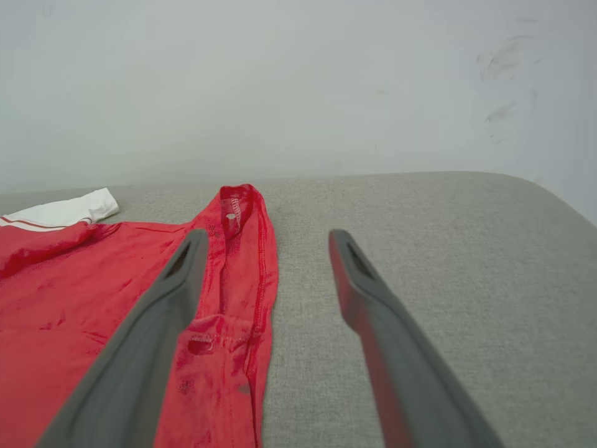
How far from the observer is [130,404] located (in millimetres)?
53

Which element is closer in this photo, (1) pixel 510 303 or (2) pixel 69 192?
(1) pixel 510 303

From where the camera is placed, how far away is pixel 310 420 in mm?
183

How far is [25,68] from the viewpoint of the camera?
0.485m

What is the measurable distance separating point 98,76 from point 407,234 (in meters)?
0.570

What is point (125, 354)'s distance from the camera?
5.9 centimetres

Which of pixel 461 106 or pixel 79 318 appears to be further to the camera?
pixel 461 106

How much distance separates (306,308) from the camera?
242 millimetres

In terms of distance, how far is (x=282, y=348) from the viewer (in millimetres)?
216

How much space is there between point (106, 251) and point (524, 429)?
365mm

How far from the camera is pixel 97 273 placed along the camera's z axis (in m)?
0.273

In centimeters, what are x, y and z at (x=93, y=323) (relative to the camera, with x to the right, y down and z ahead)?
(-16.5, 8.1, 22.6)

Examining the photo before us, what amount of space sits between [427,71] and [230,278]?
1.562ft

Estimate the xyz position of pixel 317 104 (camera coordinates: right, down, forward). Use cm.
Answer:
(3.2, -21.1, 54.0)

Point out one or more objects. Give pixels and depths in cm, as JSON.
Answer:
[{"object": "garment", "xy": [22, 298], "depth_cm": 24.8}]

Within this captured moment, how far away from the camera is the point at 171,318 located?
73mm

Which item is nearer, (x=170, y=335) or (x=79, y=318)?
(x=170, y=335)
